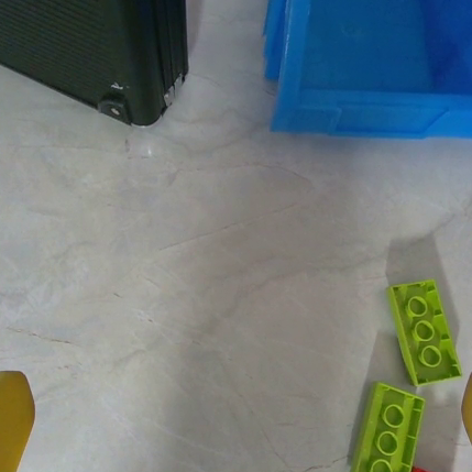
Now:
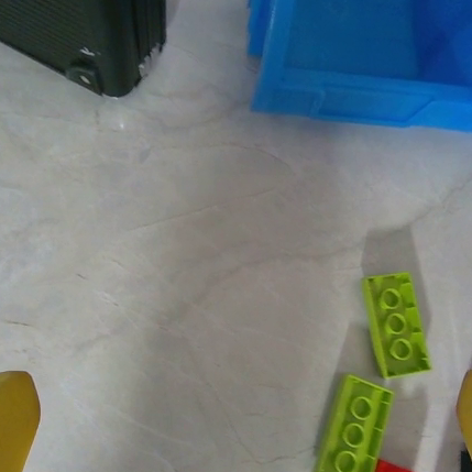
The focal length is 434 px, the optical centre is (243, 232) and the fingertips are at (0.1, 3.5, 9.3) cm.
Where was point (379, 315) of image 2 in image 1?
[406, 323]
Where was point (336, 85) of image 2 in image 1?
[351, 102]
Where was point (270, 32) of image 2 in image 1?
[285, 56]
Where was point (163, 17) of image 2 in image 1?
[184, 48]
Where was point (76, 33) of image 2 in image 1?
[105, 69]
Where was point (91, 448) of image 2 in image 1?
[132, 460]
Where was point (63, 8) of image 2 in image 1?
[94, 48]
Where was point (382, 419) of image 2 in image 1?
[415, 427]
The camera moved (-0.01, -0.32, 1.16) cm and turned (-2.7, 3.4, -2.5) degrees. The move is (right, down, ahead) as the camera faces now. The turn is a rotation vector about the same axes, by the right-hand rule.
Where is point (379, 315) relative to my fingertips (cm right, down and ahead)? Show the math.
Same point in image 1: (406, 323)
Lens distortion: small
Corrected for the turn = (406, 323) rotated by (2.7, -3.4, 2.5) degrees = (372, 307)
Disparity in y = 307 − 315 = -8 px, too small to triangulate
Depth by eye ≈ 27.8 cm
Right of the camera = (x − centre x) × depth / focal length = (379 − 243) × 27.8 / 434 = 8.7 cm
Down from the camera = (y − centre y) × depth / focal length = (315 − 232) × 27.8 / 434 = 5.3 cm
Offset = (right, down, depth) − fingertips = (8.7, 5.3, 27.8) − (0.1, 3.5, 9.3) = (8.6, 1.8, 18.5) cm
Between the fingers? no
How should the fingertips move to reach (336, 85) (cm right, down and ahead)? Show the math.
Same point in image 1: (351, 102)
Lens distortion: small
Corrected for the turn = (351, 102) rotated by (2.7, -3.4, 2.5) degrees = (331, 86)
Disparity in x = 331 − 336 = -5 px, too small to triangulate
Depth by eye ≈ 26.1 cm
Right of the camera = (x − centre x) × depth / focal length = (336 − 243) × 26.1 / 434 = 5.6 cm
Down from the camera = (y − centre y) × depth / focal length = (85 − 232) × 26.1 / 434 = -8.8 cm
Offset = (right, down, depth) − fingertips = (5.6, -8.8, 26.1) − (0.1, 3.5, 9.3) = (5.5, -12.3, 16.8) cm
Between the fingers? no
